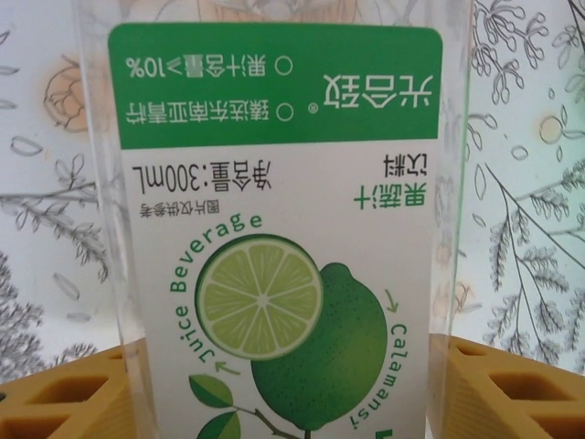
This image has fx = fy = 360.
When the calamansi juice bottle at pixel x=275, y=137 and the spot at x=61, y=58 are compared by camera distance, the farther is the spot at x=61, y=58.
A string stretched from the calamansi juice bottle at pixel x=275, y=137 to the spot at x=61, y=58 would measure 70 millimeters.
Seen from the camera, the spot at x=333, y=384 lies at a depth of 67 millimeters.
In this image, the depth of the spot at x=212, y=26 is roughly 52 millimeters.
